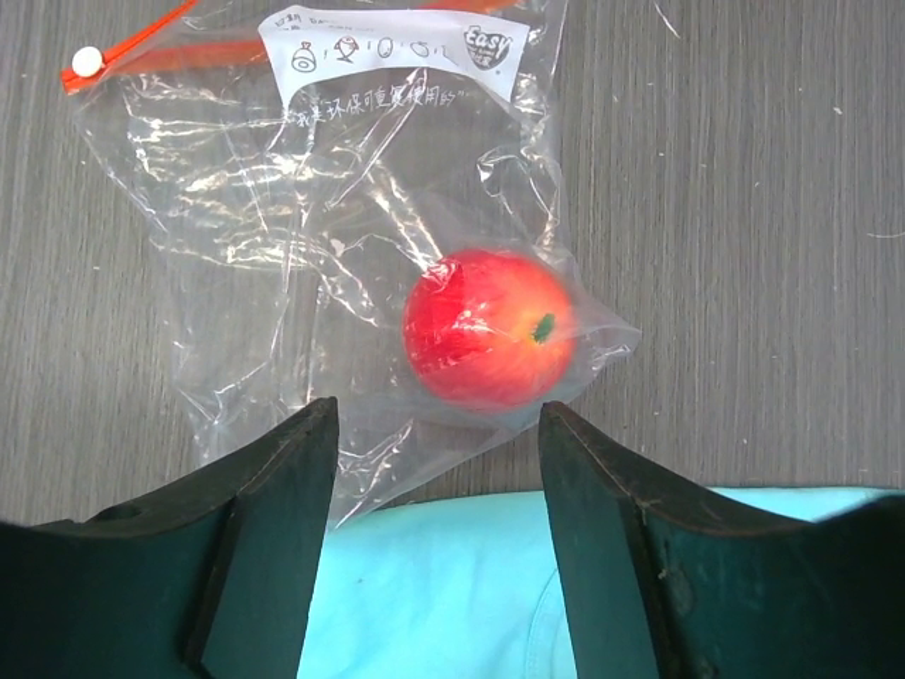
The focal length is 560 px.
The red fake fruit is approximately 7.7 centimetres in width.
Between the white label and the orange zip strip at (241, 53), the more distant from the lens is the orange zip strip.
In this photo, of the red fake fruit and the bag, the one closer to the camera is the red fake fruit.
